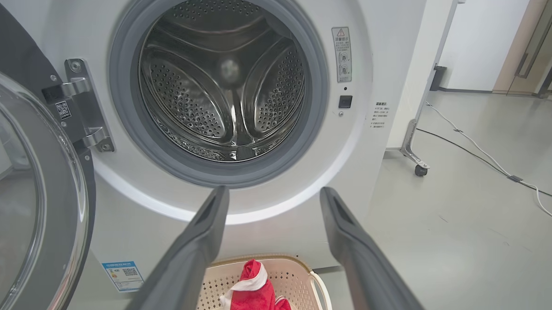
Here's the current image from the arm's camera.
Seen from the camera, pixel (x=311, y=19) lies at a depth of 0.330 meters.
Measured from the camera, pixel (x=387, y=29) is 0.333 meters away.
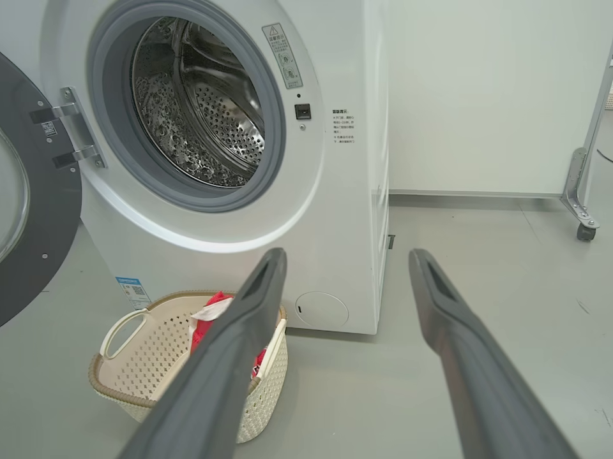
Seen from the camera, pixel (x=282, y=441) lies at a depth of 0.492 meters.
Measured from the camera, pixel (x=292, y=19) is 0.385 meters away.
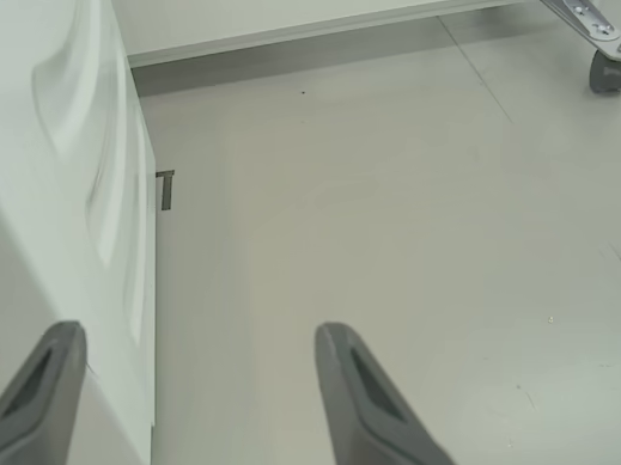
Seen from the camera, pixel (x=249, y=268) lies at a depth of 0.643 meters.
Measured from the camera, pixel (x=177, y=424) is 0.493 meters away.
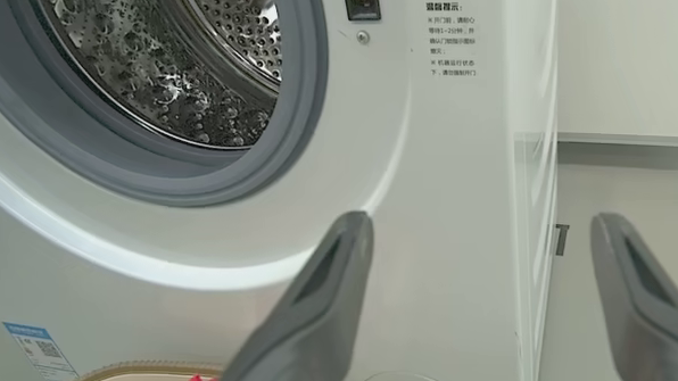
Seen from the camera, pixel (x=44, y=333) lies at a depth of 0.670 meters.
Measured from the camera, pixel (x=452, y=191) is 0.385 meters away.
